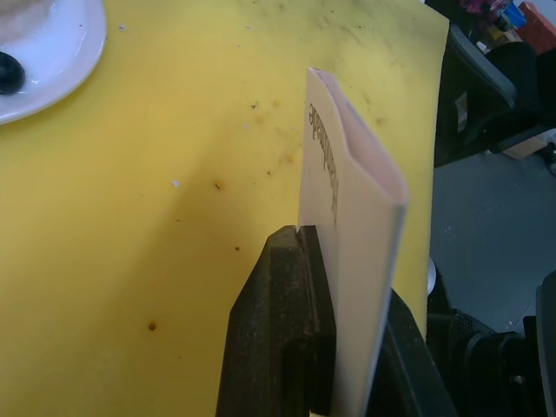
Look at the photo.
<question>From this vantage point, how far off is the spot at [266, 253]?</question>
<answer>about 7.4cm</answer>
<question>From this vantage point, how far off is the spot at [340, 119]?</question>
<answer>about 6.7cm</answer>
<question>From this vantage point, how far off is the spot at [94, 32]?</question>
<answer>about 13.2cm</answer>
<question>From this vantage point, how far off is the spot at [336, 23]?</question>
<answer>about 25.6cm</answer>
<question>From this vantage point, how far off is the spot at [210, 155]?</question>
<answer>about 14.7cm</answer>
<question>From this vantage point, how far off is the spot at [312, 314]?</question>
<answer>about 6.0cm</answer>
